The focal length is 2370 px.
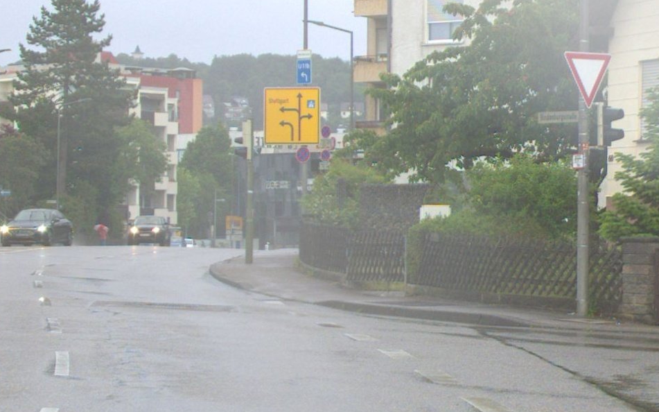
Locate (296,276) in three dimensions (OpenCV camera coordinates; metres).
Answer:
(-0.57, 1.21, 41.29)

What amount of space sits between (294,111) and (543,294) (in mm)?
30270

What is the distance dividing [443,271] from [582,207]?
2.45 metres

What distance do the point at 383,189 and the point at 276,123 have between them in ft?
32.4

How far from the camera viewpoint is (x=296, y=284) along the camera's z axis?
3943 centimetres

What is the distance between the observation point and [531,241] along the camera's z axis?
33.1m

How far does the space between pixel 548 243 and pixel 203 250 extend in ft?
91.0

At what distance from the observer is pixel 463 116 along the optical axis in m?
41.8

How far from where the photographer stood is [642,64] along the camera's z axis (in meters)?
38.4

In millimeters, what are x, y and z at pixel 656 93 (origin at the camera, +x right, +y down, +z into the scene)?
(5258, -1791, 38043)

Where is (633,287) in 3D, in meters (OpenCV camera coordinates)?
(4.04, 1.08, 31.50)

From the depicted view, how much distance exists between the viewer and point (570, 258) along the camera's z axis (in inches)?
1274

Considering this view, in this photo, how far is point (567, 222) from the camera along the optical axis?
119ft

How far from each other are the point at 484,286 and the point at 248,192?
28426 mm

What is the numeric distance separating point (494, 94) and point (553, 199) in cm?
638

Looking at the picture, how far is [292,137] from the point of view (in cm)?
6261

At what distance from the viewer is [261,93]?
2465 inches

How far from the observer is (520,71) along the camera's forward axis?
42145mm
